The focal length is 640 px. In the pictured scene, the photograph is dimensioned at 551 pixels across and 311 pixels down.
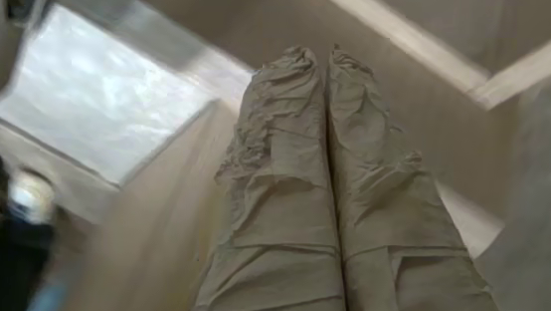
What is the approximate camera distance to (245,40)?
1.047 feet

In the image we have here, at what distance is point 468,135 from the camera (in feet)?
1.207

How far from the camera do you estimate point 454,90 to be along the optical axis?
37.5cm

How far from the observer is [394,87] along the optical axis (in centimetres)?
36.2

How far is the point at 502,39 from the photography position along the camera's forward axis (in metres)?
0.385

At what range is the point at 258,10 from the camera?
327 millimetres

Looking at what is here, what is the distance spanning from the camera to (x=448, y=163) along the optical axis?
0.354 metres
